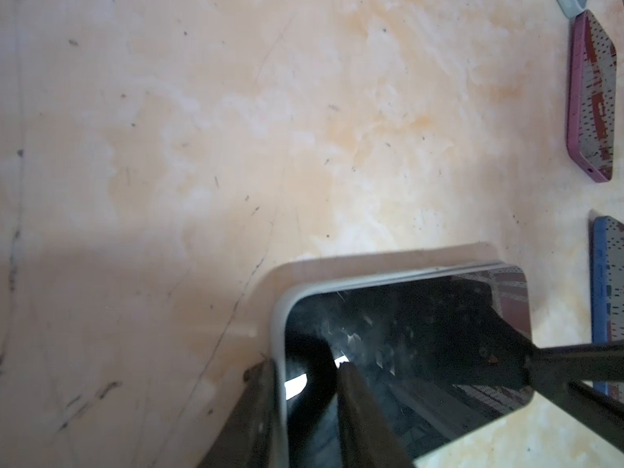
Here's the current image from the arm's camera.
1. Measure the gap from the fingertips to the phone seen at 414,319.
Straight-line range from the fingertips to the phone seen at 414,319: 5.3cm.
